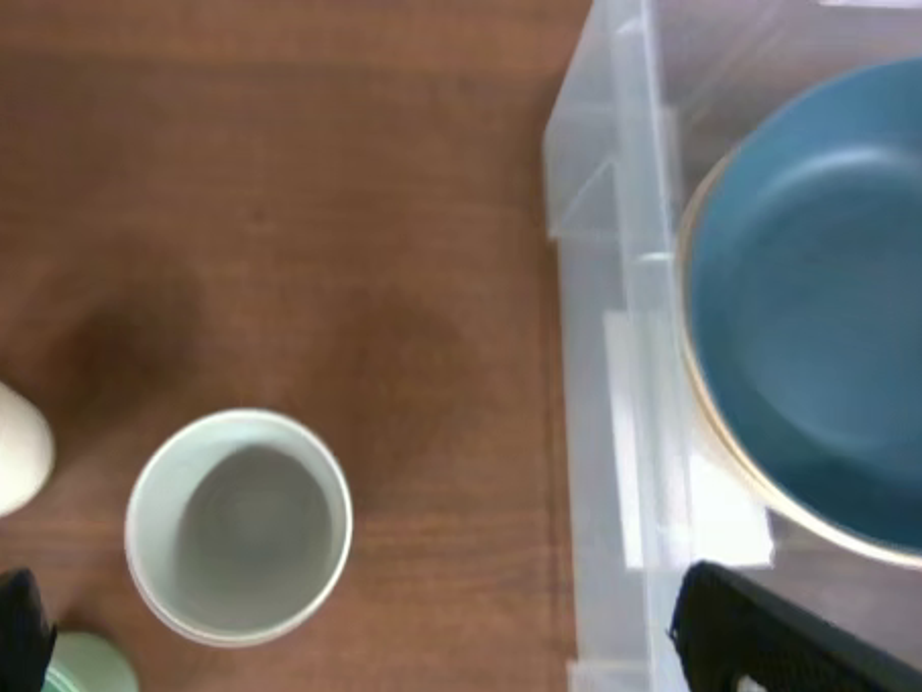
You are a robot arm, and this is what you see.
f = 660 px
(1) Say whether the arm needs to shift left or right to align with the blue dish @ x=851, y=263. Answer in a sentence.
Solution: Relative to the end effector, the blue dish @ x=851, y=263 falls on the right.
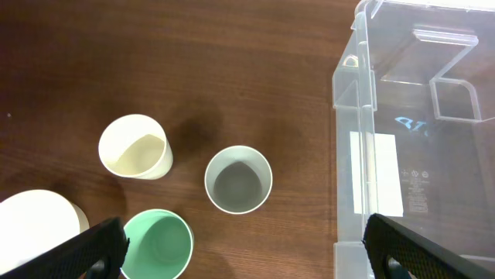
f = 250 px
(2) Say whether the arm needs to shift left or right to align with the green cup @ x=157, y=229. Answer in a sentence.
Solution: Relative to the end effector, the green cup @ x=157, y=229 falls on the left.
